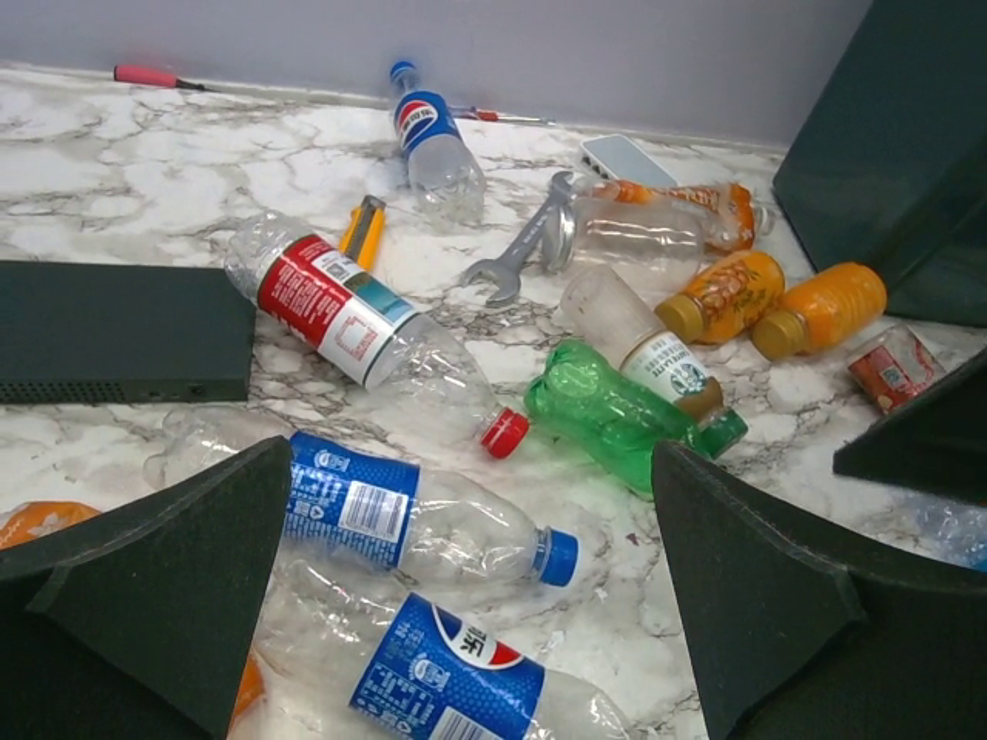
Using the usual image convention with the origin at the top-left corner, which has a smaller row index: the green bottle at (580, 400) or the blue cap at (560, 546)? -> the green bottle
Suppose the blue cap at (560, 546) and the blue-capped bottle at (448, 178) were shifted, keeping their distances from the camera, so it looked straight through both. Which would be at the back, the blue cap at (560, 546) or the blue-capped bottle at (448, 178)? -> the blue-capped bottle
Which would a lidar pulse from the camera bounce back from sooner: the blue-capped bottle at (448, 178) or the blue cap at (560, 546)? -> the blue cap
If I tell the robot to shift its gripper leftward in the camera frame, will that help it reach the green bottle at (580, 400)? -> no
